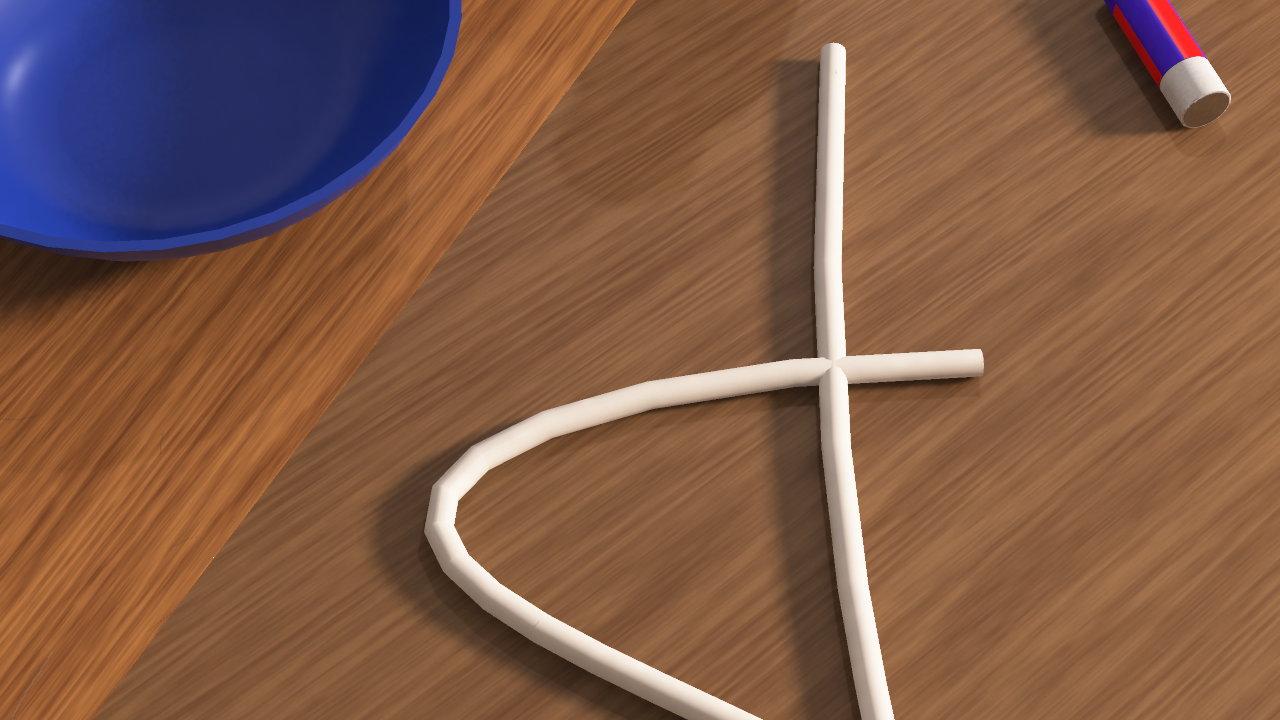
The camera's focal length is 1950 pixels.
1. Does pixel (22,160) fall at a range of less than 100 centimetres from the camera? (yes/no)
yes
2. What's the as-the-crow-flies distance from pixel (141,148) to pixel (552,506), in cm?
15.0 centimetres
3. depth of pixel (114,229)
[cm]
48.4 centimetres
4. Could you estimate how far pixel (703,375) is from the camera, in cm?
46.4 centimetres
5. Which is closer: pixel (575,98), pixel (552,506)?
pixel (552,506)
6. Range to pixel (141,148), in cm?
50.3 centimetres
